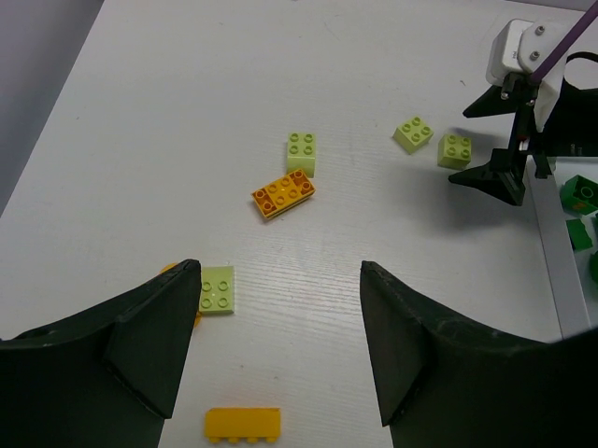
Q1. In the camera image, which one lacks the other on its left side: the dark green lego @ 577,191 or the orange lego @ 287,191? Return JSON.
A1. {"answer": "the orange lego"}

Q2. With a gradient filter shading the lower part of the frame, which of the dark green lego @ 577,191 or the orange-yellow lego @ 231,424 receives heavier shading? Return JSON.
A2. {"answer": "the orange-yellow lego"}

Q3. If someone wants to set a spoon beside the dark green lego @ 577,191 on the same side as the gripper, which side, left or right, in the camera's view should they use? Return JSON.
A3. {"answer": "left"}

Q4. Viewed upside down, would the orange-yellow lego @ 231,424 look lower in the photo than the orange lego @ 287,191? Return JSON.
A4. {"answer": "no"}

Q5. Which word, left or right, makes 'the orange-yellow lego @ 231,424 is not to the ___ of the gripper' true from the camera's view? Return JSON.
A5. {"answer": "right"}

